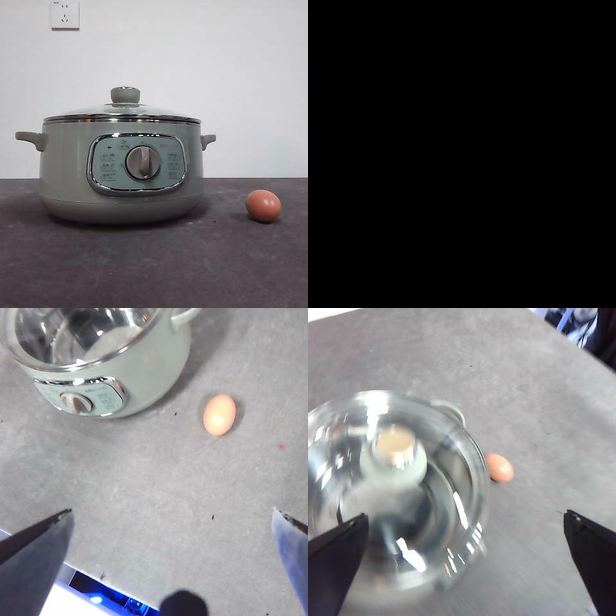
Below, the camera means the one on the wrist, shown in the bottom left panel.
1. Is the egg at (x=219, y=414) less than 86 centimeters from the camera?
Yep.
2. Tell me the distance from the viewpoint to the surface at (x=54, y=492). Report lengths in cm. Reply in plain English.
It's roughly 44.7 centimeters from the lens.
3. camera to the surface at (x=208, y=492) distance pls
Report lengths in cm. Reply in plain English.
It's about 38.5 centimeters away.
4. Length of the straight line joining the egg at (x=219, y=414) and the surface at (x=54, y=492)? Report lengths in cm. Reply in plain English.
It's about 26.7 centimeters.
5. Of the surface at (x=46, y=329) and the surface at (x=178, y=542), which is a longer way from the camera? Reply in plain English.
The surface at (x=46, y=329) is more distant.
